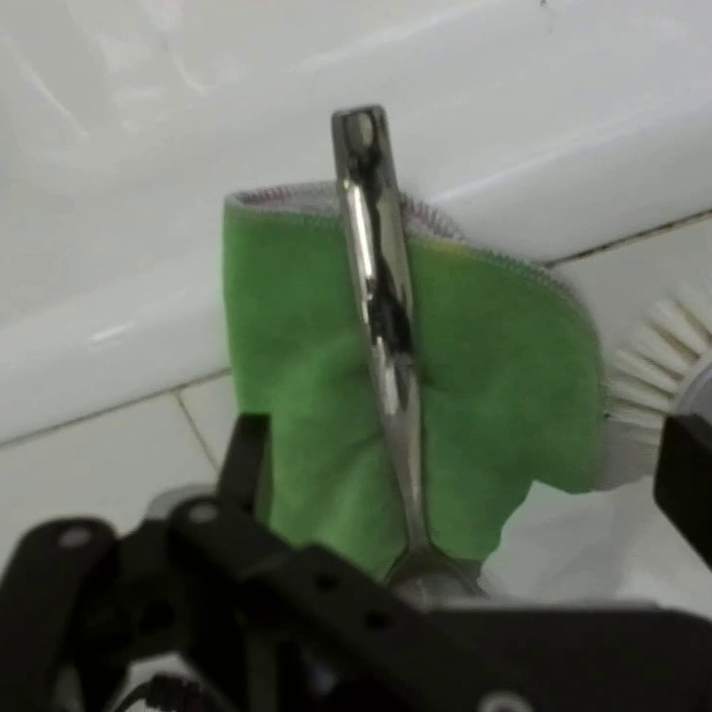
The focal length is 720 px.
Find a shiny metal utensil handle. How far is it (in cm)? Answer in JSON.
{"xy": [360, 125], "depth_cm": 18.4}
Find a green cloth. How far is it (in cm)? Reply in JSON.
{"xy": [505, 332], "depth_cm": 20.7}
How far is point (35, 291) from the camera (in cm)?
22.5
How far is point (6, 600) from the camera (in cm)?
9.4
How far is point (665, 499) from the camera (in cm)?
15.9
